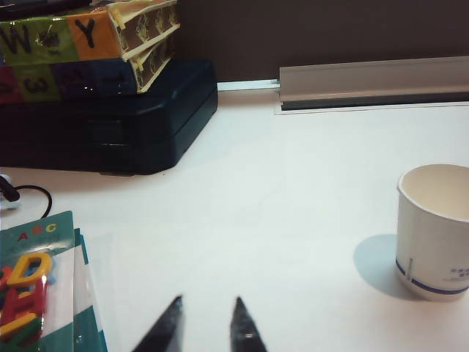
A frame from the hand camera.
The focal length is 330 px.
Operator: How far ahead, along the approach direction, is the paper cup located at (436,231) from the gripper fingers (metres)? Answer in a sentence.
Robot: The paper cup located at (436,231) lies ahead of the gripper tips, along the gripper axis, by 0.108 metres.
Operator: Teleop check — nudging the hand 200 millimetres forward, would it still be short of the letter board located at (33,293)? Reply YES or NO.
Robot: NO.
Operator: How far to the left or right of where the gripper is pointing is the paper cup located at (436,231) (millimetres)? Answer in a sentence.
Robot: To line the gripper up with the paper cup located at (436,231), it needs to move 134 millimetres right.
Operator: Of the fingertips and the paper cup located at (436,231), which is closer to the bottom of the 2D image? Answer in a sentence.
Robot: The fingertips are closer to the bottom edge than the paper cup located at (436,231).
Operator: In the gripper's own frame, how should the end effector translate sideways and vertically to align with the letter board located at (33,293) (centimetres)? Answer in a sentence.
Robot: The in-plane displacement from the gripper axis to the letter board located at (33,293) amounts to 13.9 centimetres left and 10.8 centimetres down.
